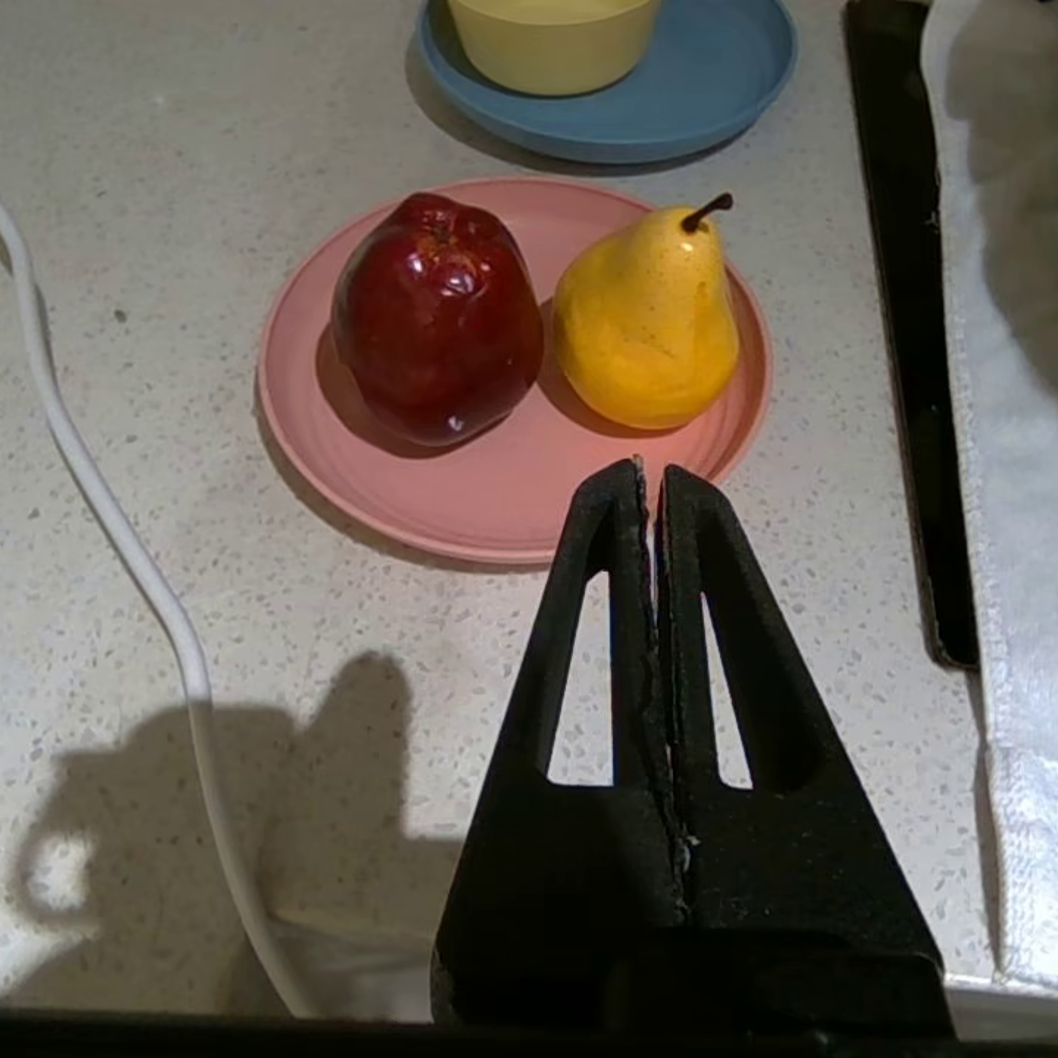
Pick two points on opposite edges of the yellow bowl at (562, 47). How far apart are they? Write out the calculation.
Real size ~ 9.3 cm
Opposite edges: (463, 47), (645, 47)
Apparent size = 645 - 463 = 182 px
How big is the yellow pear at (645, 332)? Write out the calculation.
Real size ~ 7.8 cm
Opposite edges: (640, 219), (651, 429)
Apparent size = sqrt((651 - 640)**2 + (429 - 219)**2) = 210 px
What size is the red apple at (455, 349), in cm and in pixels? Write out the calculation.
Real size ~ 7.8 cm
Opposite edges: (382, 222), (497, 421)
Apparent size = sqrt((497 - 382)**2 + (421 - 222)**2) = 230 px
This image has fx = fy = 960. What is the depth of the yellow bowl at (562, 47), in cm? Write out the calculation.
Distance = focal length * real size / apparent size = 960 * 9.3 / 182 = 49.1 cm
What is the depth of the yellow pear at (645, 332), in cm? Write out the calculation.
Distance = focal length * real size / apparent size = 960 * 7.8 / 210 = 35.7 cm
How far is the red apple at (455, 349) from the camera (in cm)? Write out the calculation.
Distance = focal length * real size / apparent size = 960 * 7.8 / 230 = 32.6 cm
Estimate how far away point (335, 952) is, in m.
0.282
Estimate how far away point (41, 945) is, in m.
0.279
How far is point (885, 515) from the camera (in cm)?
37.3
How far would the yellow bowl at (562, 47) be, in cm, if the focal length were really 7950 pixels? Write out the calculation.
Distance = focal length * real size / apparent size = 7950 * 9.3 / 182 = 406.2 cm
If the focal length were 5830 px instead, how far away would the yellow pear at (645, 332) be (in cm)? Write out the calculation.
Distance = focal length * real size / apparent size = 5830 * 7.8 / 210 = 216.5 cm
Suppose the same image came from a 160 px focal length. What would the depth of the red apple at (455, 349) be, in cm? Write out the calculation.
Distance = focal length * real size / apparent size = 160 * 7.8 / 230 = 5.4 cm
